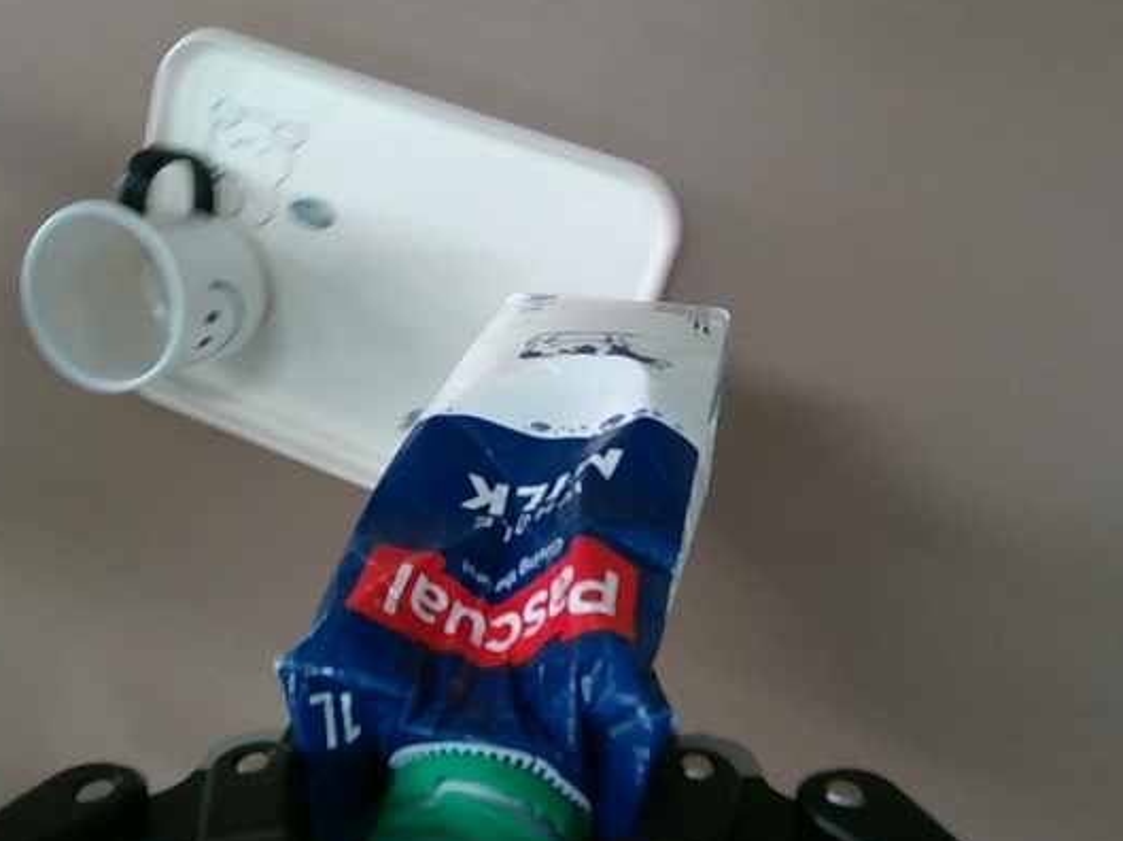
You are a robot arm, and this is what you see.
What's the minimum gripper opening that fits around the cup? Round it.
=> 12 cm, roughly.
Give the depth of the green cap relative to the camera. Round it.
=> Maybe 10 cm.
